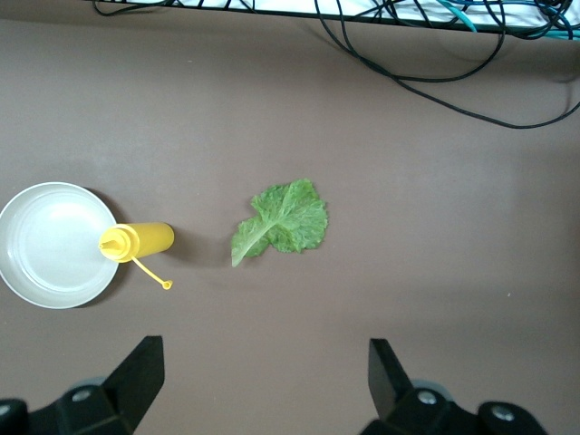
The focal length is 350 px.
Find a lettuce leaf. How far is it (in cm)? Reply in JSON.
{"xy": [291, 221], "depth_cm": 55.0}
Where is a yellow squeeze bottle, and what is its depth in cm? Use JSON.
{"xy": [125, 242], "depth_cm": 41.6}
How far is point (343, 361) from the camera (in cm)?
57.5
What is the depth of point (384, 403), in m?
0.121
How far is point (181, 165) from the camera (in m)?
0.565
